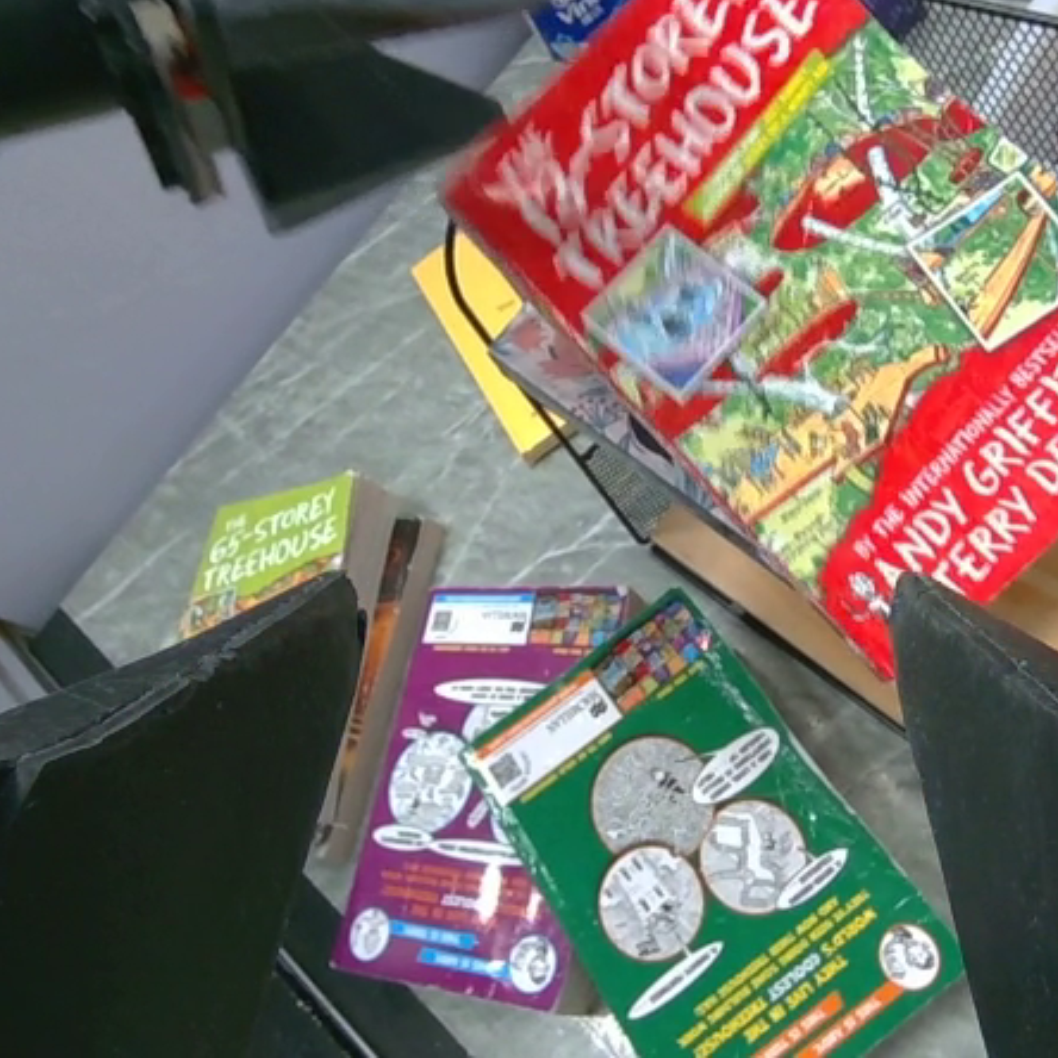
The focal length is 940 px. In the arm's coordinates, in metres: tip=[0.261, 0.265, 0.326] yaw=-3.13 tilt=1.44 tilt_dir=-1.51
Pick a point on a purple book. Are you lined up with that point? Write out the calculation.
Purple book: pixel (449, 913)
Going straight down, the gripper lands at: (907, 876)
Gap right in the image ≈ -0.214 m
Gap up in the image ≈ -0.006 m
Image right, in the arm's axes = (cos(yaw), sin(yaw)) = (cos(-3.13), sin(-3.13)) = (-1.000, -0.012)
Image up, in the arm's axes = (-sin(yaw), cos(yaw)) = (0.012, -1.000)
Move = gap right × image right + gap up × image up = -0.214 × (-1.000, -0.012) + (-0.006) × (0.012, -1.000) = (0.214, 0.009) m
Target = tip + move = (0.261, 0.265) + (0.214, 0.009) = (0.475, 0.274) m
Distance to move = √(0.214² + 0.009²) = 0.214 m
Lined up (within 0.02 m)? 0.214 ≥ 0.02, so no
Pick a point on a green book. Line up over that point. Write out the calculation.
Green book: pixel (735, 909)
Going straight down, the gripper lands at: (907, 876)
Gap right in the image ≈ -0.071 m
Gap up in the image ≈ -0.010 m
Image right, in the arm's axes = (cos(yaw), sin(yaw)) = (cos(-3.13), sin(-3.13)) = (-1.000, -0.012)
Image up, in the arm's axes = (-sin(yaw), cos(yaw)) = (0.012, -1.000)
Move = gap right × image right + gap up × image up = -0.071 × (-1.000, -0.012) + (-0.010) × (0.012, -1.000) = (0.071, 0.011) m
Target = tip + move = (0.261, 0.265) + (0.071, 0.011) = (0.332, 0.276) m
Distance to move = √(0.071² + 0.011²) = 0.072 m
Already lined up (within 0.02 m)? 0.072 ≥ 0.02, so no
